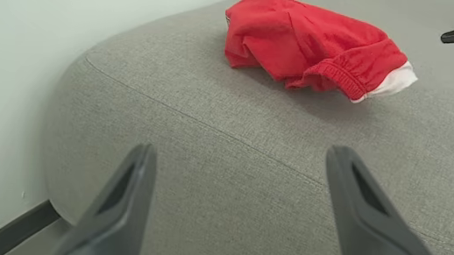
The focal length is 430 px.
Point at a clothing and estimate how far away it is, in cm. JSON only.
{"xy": [322, 51], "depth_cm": 42.7}
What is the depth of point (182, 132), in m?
0.444
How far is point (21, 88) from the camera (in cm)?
52.5
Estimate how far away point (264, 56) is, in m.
0.458
